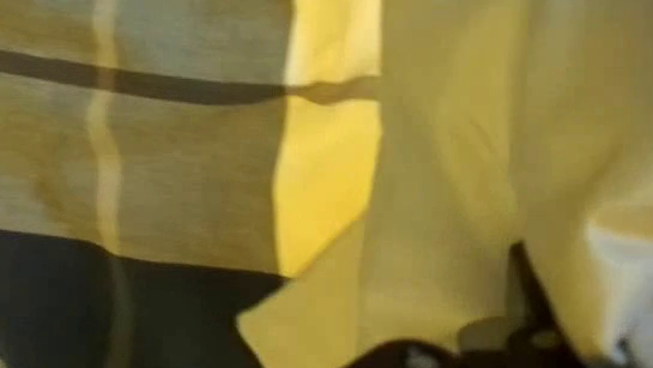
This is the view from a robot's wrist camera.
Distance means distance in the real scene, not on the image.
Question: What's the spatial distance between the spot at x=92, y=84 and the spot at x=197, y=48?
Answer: 0.052 meters

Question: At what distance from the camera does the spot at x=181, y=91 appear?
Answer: 0.357 meters

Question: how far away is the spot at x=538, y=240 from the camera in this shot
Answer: 0.136 meters

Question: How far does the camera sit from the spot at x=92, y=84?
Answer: 0.375 meters

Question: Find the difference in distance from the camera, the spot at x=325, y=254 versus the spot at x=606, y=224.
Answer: 0.193 meters

